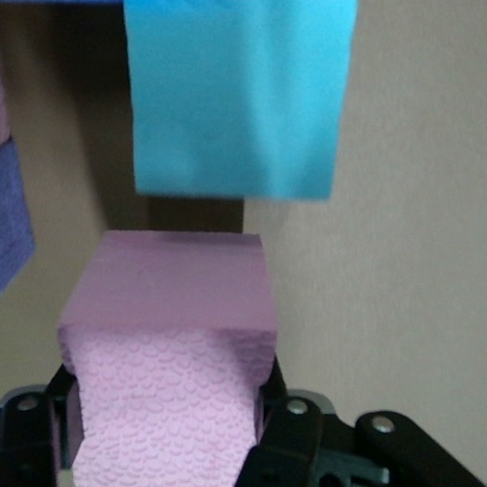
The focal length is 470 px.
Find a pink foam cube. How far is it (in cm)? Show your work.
Position in the image: (167, 325)
Endpoints: (65, 359), (272, 359)
Size in the image = 272 − 65 = 207 px
Physical size ≈ 5.8 cm
Depth = focal length × physical size ÷ size in the image = 470 × 5.8 ÷ 207 = 13.2 cm
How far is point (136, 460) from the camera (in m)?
0.140
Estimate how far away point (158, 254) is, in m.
0.156
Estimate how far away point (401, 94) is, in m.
0.179
